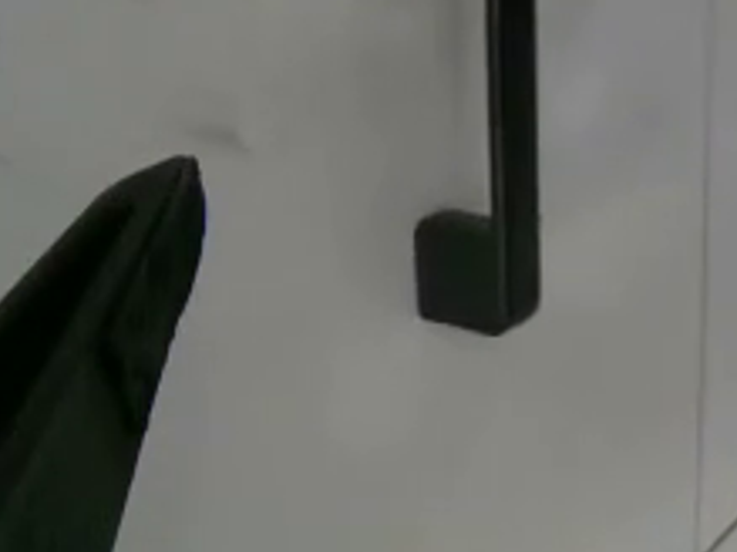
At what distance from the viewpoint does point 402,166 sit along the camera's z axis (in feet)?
0.613

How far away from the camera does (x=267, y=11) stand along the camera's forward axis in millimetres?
163

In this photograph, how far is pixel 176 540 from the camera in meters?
0.174

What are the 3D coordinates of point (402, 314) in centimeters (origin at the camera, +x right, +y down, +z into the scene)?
(0.6, 0.7, 19.4)

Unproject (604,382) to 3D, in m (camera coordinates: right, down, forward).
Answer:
(0.055, 0.025, 0.253)

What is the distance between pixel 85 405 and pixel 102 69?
66 mm

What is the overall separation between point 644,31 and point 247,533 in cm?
13.5

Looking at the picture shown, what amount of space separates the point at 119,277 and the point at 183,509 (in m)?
0.078

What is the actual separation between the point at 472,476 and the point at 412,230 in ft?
0.185

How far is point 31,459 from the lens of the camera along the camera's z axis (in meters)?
0.086

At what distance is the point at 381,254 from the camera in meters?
0.188

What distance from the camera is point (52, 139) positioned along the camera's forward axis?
14.7 cm

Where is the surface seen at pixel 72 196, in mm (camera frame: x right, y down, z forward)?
(-38, -10, 151)

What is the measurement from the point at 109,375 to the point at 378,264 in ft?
0.294

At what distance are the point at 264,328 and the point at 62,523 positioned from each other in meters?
0.084

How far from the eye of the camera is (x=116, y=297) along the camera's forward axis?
10.3cm

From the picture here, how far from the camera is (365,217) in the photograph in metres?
0.184

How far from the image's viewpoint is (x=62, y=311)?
0.101 m
